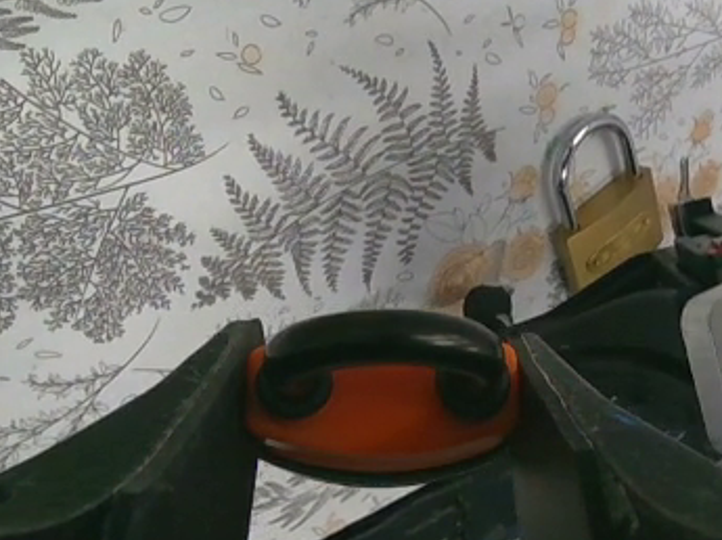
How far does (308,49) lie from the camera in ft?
1.019

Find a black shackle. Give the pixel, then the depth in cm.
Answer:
(369,419), 12.4 cm

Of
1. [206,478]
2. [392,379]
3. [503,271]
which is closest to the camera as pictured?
[206,478]

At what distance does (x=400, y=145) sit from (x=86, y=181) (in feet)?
0.432

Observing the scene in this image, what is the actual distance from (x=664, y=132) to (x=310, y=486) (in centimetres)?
26.8

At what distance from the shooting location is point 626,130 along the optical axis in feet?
1.354

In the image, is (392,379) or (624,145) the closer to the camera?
(392,379)

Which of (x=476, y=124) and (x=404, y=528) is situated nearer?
(x=476, y=124)

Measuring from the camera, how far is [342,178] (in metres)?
0.341

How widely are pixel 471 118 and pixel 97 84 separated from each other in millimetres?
166

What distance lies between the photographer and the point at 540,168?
0.403 metres

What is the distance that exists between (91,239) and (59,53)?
65 mm

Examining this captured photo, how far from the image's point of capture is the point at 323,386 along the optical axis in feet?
0.402

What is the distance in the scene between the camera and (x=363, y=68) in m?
0.327

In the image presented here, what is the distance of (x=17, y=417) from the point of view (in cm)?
30.2

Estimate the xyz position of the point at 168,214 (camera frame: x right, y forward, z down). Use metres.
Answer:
(-0.071, 0.305, -0.021)

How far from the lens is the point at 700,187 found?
1.584 ft

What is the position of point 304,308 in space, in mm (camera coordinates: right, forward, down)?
(-24, 355, 16)
